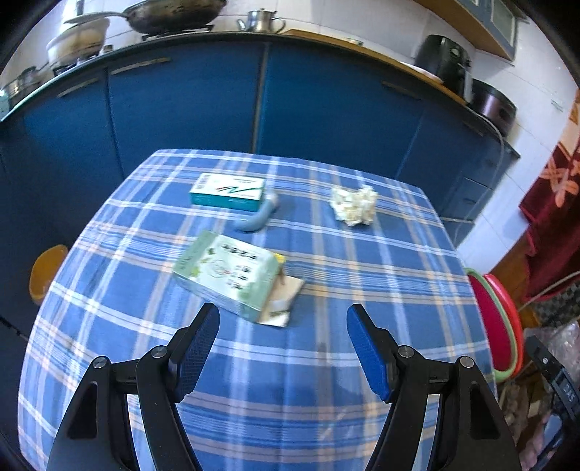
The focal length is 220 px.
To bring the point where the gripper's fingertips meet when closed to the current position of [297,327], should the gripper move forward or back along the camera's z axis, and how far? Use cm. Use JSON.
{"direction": "forward", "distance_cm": 5.5}

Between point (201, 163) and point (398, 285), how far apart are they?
346 millimetres

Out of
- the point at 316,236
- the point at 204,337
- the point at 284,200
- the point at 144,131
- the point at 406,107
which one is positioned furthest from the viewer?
the point at 406,107

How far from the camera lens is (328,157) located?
58.1 cm

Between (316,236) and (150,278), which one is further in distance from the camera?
(316,236)

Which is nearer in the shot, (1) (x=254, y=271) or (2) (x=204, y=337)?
(2) (x=204, y=337)

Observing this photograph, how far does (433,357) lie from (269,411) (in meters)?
0.170

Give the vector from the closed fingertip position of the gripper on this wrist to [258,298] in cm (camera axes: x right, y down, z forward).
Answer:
(-2.1, 0.5, 4.0)

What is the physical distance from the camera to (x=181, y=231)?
0.778 feet

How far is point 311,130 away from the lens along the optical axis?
0.514 m

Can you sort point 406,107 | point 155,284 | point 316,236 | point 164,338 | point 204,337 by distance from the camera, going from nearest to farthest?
point 204,337, point 164,338, point 155,284, point 316,236, point 406,107

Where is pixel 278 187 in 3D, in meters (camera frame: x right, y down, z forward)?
(-0.010, -0.088, 0.318)

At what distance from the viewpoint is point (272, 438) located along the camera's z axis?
11.9 cm

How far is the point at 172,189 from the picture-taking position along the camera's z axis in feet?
0.939

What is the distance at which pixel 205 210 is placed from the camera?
0.868 feet

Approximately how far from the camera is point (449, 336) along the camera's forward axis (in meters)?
0.192

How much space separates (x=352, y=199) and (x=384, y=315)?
141 millimetres

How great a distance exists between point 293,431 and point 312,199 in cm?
27.8

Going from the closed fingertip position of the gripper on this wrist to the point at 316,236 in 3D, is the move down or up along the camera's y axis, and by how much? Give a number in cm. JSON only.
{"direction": "up", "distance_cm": 4.8}

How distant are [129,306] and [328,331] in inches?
7.27

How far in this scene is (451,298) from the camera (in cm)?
22.7

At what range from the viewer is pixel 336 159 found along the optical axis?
590 mm

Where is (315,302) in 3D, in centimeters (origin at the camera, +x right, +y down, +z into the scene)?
(2.9, 5.2, 20.4)

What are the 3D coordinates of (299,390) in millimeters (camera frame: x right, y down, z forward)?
(11, 111, 148)

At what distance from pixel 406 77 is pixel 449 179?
1.603 ft

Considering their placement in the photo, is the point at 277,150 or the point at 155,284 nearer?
the point at 155,284

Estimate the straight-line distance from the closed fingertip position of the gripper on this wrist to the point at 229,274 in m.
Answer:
0.068
